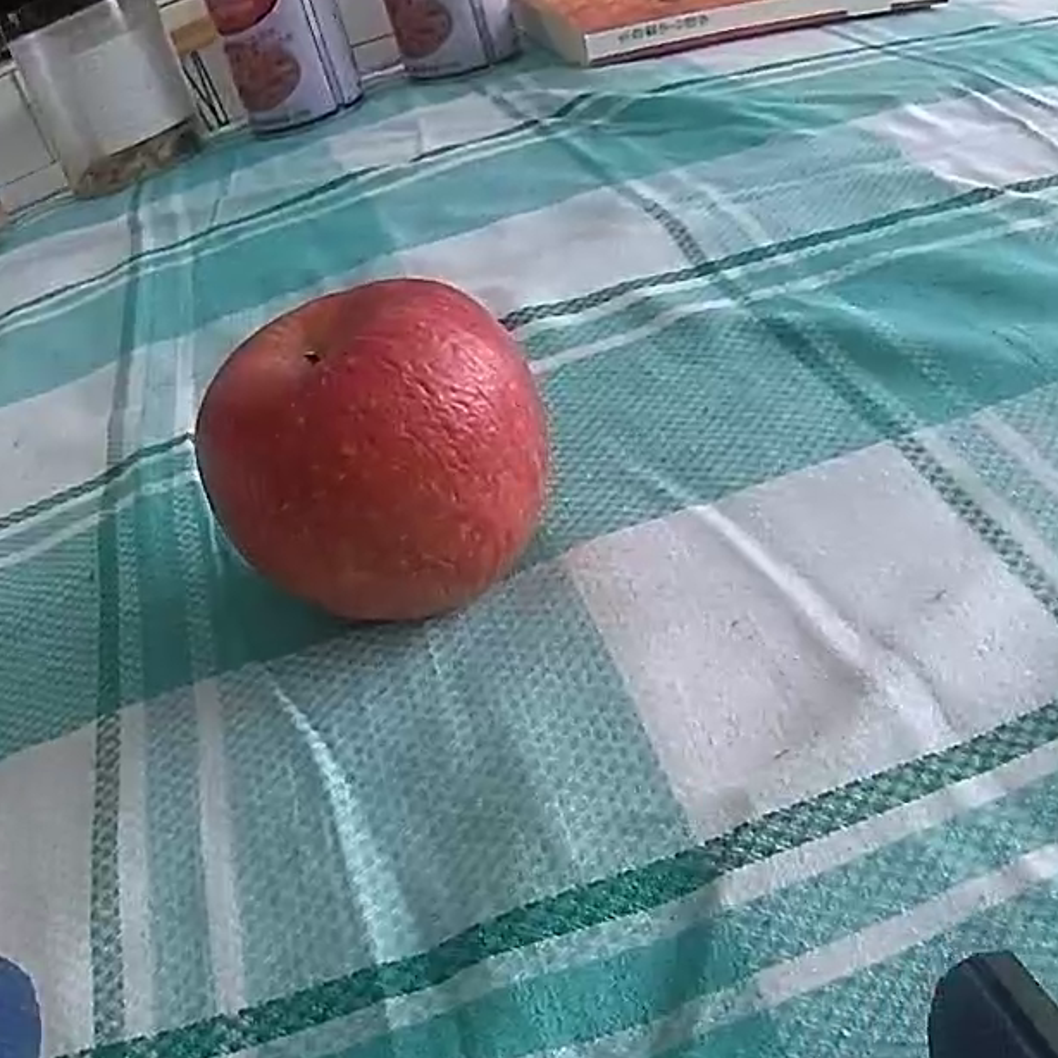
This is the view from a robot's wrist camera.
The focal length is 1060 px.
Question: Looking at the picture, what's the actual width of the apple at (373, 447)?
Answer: 6.4 cm

